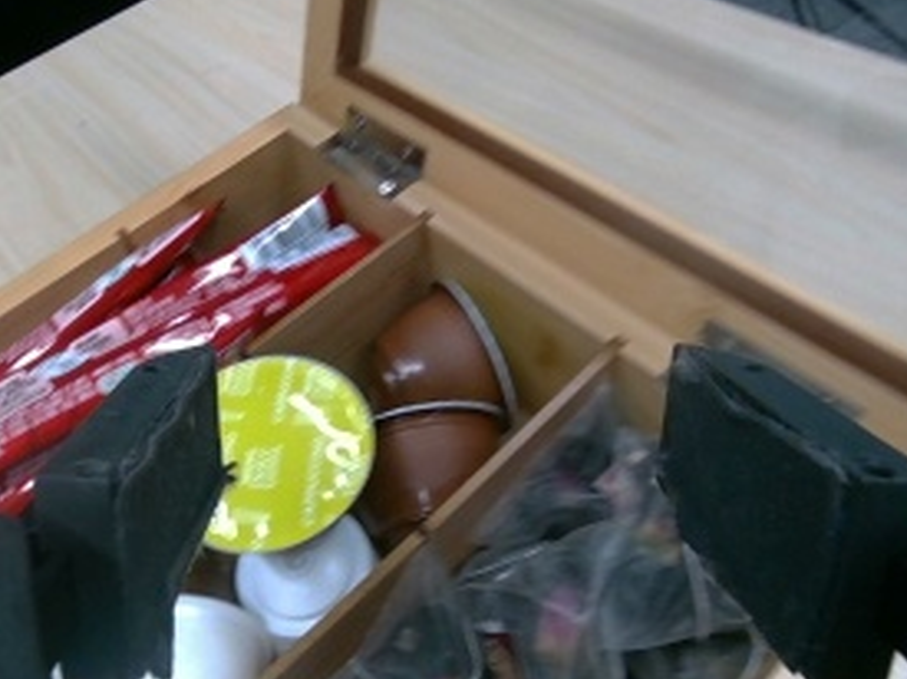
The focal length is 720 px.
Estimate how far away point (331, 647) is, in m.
0.15
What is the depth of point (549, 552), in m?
0.17
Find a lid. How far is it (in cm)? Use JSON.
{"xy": [839, 169], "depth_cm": 30.9}
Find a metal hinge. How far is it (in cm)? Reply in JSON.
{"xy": [367, 149], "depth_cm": 23.9}
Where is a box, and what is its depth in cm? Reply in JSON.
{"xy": [598, 278], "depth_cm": 19.2}
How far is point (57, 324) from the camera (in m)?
0.21
